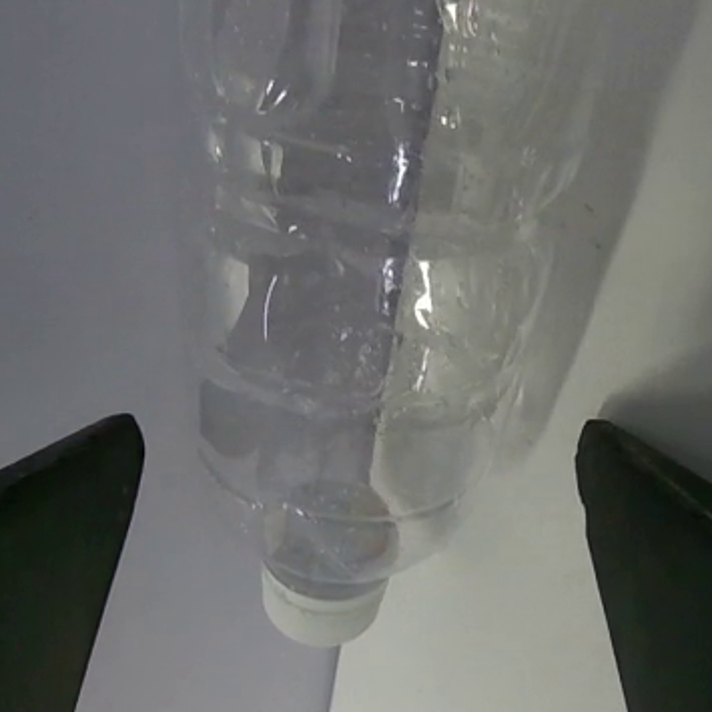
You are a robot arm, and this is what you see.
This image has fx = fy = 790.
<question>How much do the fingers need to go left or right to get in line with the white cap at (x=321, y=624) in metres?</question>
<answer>0.007 metres left</answer>
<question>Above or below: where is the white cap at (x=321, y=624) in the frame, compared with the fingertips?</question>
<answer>below</answer>
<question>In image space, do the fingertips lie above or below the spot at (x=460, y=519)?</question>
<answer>above</answer>
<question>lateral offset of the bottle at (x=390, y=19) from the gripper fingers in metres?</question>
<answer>0.006 metres right</answer>
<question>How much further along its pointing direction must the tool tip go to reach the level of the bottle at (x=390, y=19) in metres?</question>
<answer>0.036 metres</answer>
